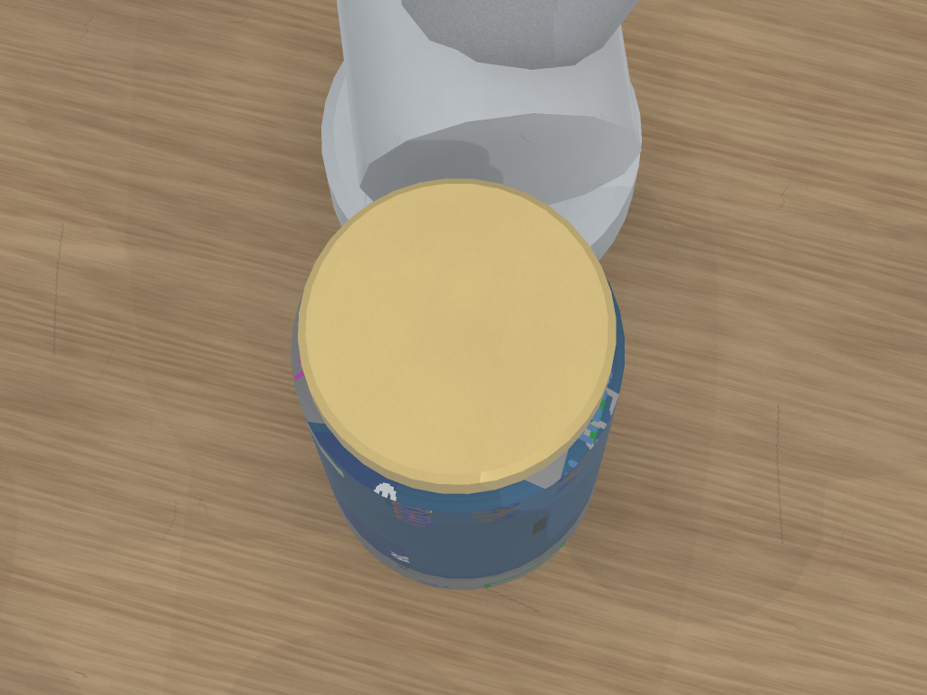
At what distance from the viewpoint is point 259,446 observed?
61.9cm

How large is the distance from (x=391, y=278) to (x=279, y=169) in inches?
7.01

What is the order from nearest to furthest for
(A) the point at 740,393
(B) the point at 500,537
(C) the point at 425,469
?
(C) the point at 425,469 → (B) the point at 500,537 → (A) the point at 740,393

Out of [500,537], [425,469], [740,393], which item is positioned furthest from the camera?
[740,393]

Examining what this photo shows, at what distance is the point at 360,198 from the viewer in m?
0.603

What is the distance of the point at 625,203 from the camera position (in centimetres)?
61.0

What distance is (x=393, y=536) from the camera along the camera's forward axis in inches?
21.03

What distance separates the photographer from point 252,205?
25.18 inches

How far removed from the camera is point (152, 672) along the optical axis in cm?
60.1

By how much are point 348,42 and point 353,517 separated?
130mm

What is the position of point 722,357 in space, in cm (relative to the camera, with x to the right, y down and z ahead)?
(8.0, 0.3, 62.5)

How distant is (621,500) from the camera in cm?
61.3

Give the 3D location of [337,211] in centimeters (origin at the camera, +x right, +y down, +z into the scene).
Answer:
(-3.9, -4.2, 62.4)

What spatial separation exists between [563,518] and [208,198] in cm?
17.1

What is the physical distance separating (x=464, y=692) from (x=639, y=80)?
0.667ft

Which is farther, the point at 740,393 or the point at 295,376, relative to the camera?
the point at 740,393

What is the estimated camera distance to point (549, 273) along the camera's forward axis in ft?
1.556

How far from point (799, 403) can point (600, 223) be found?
0.279 feet

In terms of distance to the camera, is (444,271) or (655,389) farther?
(655,389)

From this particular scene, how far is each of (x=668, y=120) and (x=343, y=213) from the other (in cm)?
11.4

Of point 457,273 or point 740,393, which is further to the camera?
point 740,393

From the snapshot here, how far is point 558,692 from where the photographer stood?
59.8cm

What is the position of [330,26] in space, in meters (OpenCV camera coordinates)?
(-0.043, -0.104, 0.655)
